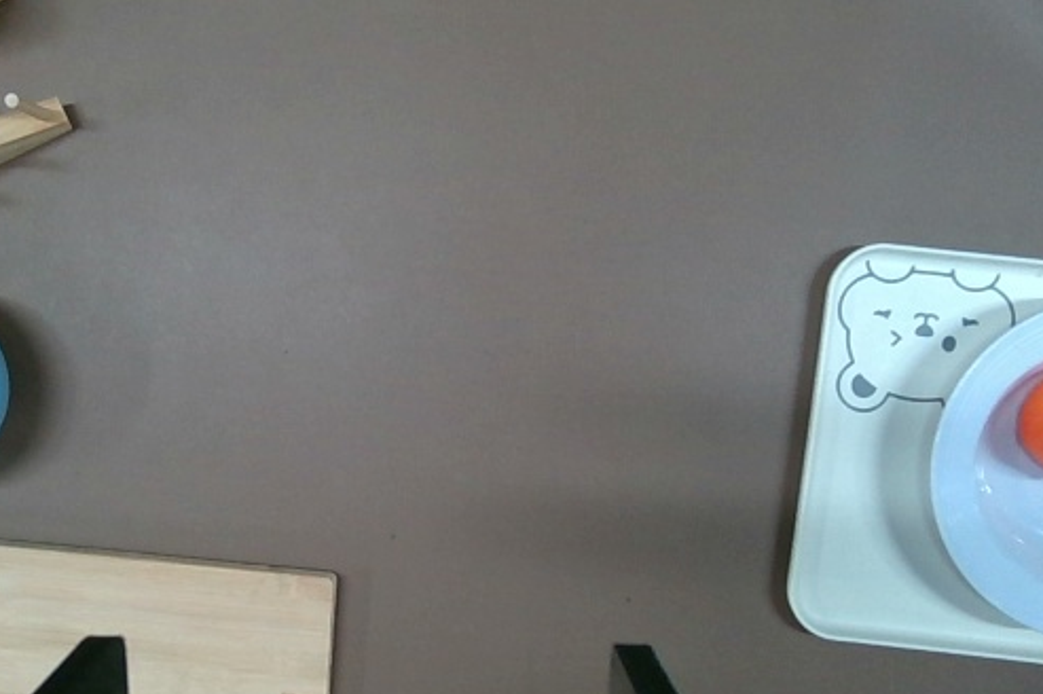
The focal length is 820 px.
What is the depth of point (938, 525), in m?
0.540
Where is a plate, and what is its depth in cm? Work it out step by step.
Pixel: (1014, 523)
Edges: (1011, 329), (1011, 616)
Apparent span = 616 − 329 = 287 px
Real span ≈ 19.4 cm
Depth = focal length × real span / apparent span = 820 × 19.4 / 287 = 55.4 cm
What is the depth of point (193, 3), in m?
0.560
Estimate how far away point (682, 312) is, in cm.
55.6
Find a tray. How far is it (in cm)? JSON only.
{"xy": [910, 312], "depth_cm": 54.4}
